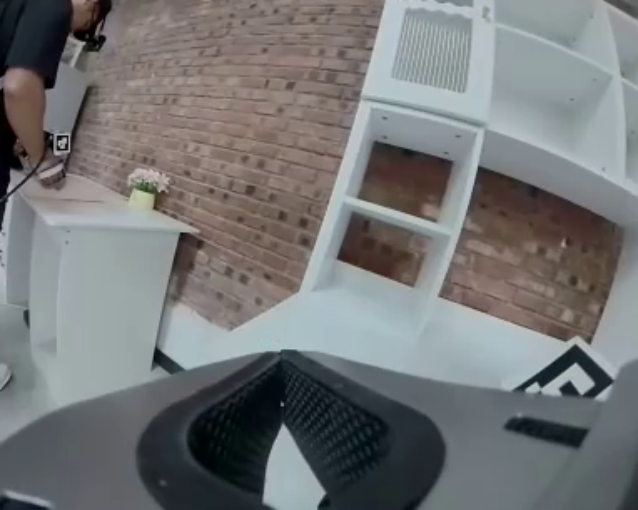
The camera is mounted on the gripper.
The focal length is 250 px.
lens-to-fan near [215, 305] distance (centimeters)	not visible
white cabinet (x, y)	[96, 278]
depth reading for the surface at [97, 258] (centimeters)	58.3
